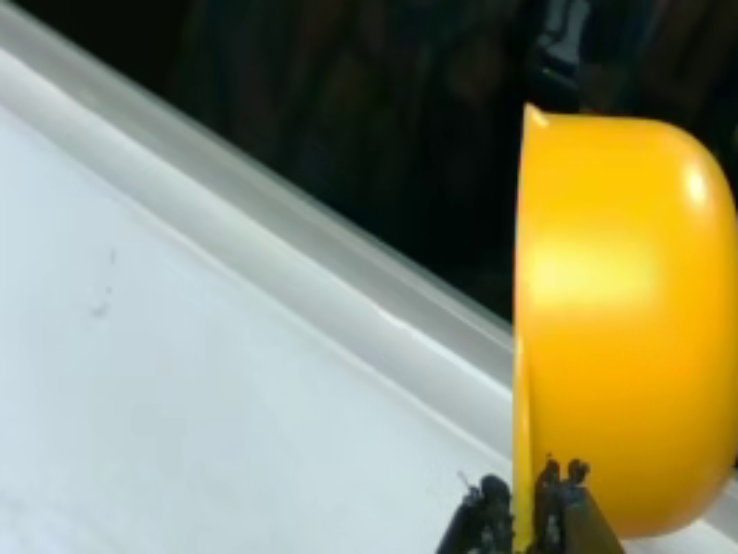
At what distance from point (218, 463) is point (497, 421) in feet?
0.464

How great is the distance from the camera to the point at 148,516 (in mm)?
468

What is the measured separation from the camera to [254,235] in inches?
16.61

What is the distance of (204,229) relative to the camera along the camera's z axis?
0.426 m

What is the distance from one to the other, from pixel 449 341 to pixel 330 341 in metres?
0.052

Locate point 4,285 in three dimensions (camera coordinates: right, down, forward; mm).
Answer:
(-181, 4, 488)

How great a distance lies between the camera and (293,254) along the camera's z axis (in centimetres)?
41.7

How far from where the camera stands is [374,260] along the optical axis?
0.423 metres

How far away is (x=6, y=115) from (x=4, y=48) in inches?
1.49

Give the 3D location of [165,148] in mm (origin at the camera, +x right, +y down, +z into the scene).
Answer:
(-95, -62, 450)

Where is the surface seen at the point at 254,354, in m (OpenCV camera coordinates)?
(-0.049, 0.034, 0.415)

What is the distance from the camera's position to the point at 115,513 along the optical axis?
0.480 m

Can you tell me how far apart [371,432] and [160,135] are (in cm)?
18.3

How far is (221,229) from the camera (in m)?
0.425

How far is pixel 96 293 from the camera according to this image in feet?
1.498

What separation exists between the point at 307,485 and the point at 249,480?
0.105 ft

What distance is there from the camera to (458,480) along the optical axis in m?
0.373
